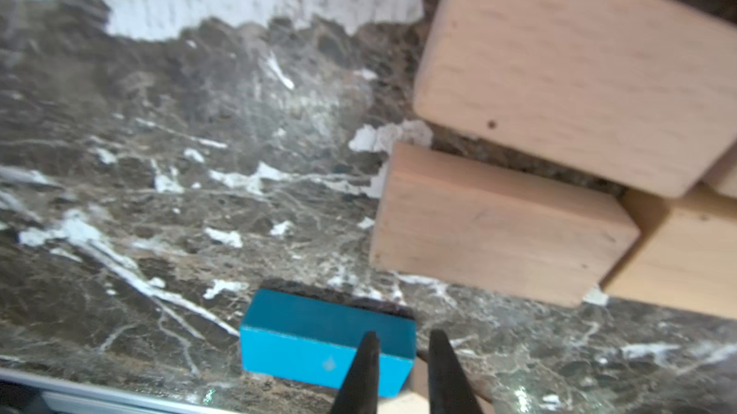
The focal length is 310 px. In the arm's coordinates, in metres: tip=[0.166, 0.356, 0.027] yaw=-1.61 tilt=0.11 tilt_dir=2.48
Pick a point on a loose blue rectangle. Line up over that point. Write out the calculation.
Loose blue rectangle: at (327, 341)
Spot straight below the gripper: (408, 293)
Gap right in the picture ≈ -0.026 m
Gap up in the picture ≈ -0.008 m
Picture right, in the arm's axes = (cos(yaw), sin(yaw)) = (cos(-1.61), sin(-1.61)) = (-0.039, -0.999)
Picture up, in the arm's axes = (-sin(yaw), cos(yaw)) = (0.999, -0.039)
Move = gap right × picture right + gap up × picture up = -0.026 × (-0.039, -0.999) + (-0.008) × (0.999, -0.039) = (-0.007, 0.026) m
New position = tip + move = (0.166, 0.356) + (-0.007, 0.026) = (0.159, 0.382) m
Distance to move = √((-0.007)² + 0.026²) = 0.027 m
Lined up before moving (within 0.02 m)? 0.027 ≥ 0.02, so no
